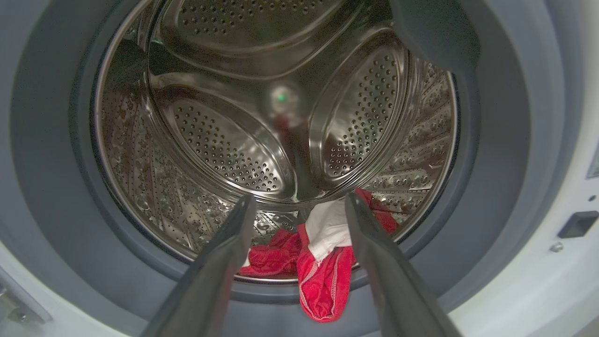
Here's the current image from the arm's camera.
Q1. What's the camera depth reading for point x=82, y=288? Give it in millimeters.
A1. 168 mm.

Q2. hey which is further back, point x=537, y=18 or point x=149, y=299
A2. Point x=149, y=299.

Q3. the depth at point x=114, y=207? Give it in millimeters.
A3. 227 mm.

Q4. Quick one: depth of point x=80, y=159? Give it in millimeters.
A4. 190 mm.

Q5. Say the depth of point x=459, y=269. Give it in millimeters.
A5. 167 mm.

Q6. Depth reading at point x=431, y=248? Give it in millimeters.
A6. 184 mm.

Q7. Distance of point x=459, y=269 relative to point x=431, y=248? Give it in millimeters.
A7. 23 mm.

